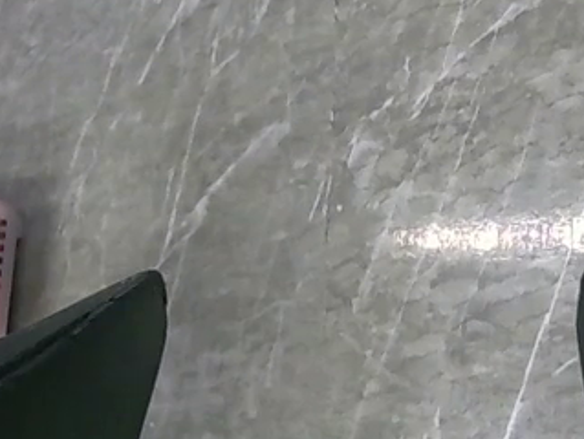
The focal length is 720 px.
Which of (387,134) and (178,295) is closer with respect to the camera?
(387,134)

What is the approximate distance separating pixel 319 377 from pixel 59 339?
308 millimetres

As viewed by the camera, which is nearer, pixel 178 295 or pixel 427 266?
pixel 427 266

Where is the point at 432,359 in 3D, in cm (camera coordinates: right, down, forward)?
(7.1, 7.1, 35.9)

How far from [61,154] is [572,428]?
0.474 metres

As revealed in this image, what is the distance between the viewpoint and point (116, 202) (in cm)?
56.6

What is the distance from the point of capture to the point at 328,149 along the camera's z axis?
1.392 feet

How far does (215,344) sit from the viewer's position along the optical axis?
18.54 inches

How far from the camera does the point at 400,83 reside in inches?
15.54

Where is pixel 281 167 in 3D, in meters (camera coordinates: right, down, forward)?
(-0.006, -0.032, 0.450)

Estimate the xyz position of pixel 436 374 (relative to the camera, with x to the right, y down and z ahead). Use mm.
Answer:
(73, 78, 357)

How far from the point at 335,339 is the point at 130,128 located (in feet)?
0.841

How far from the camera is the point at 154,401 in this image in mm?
505

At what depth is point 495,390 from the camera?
1.094 feet

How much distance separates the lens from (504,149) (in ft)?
1.133

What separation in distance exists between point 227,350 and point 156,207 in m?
0.127

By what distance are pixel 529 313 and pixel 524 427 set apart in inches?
2.04

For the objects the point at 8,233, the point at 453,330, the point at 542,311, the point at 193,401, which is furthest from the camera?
the point at 8,233

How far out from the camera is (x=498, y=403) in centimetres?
33.1

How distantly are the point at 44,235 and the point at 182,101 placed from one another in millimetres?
190

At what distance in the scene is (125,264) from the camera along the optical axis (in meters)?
0.547

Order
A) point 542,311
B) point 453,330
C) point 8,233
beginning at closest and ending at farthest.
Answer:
point 542,311, point 453,330, point 8,233

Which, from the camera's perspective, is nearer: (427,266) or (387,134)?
(427,266)
